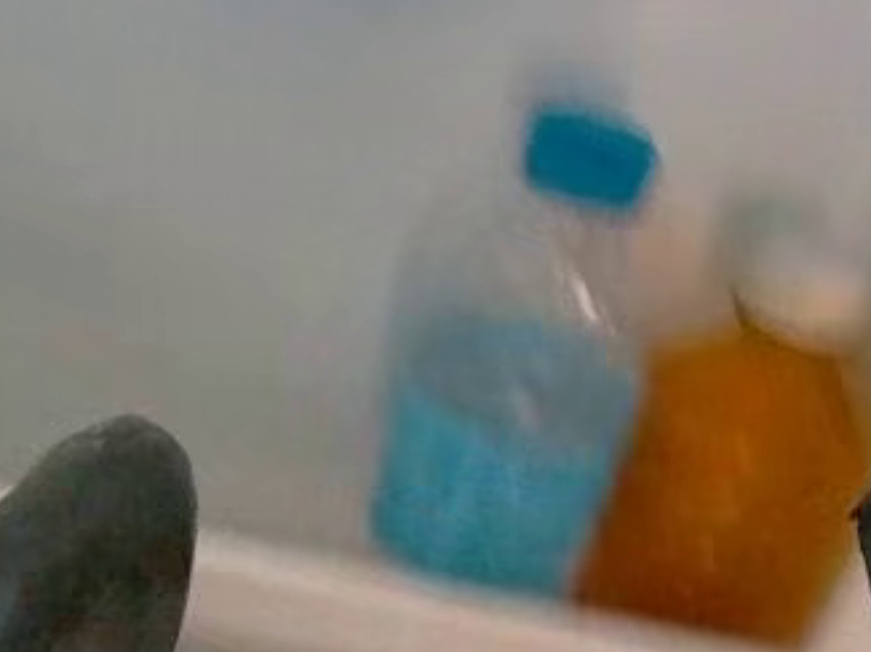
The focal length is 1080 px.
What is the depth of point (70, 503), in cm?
7.9
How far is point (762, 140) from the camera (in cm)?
25.7
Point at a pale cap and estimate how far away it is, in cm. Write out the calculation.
Location: (808, 303)
Opposite edges: (733, 207), (853, 343)
Size in pixels = sqrt((853 - 733)^2 + (343 - 207)^2) = 181 px
True size: about 4.5 cm
Depth = focal length * true size / size in pixels = 1080 * 4.5 / 181 = 26.9 cm
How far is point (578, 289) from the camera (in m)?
0.242
